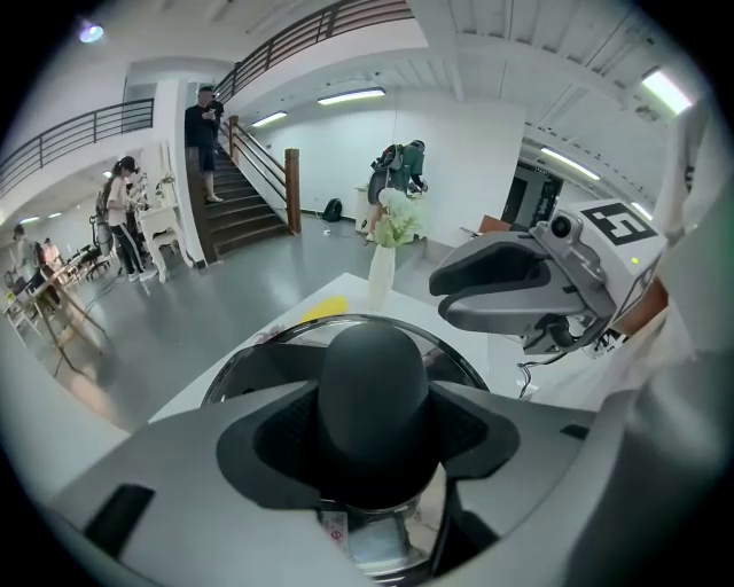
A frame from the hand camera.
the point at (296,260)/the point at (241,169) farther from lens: the point at (241,169)
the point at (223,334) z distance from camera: 1.02 metres
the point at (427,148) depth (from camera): 2.17 metres
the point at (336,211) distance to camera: 3.38 metres
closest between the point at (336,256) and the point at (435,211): the point at (336,256)
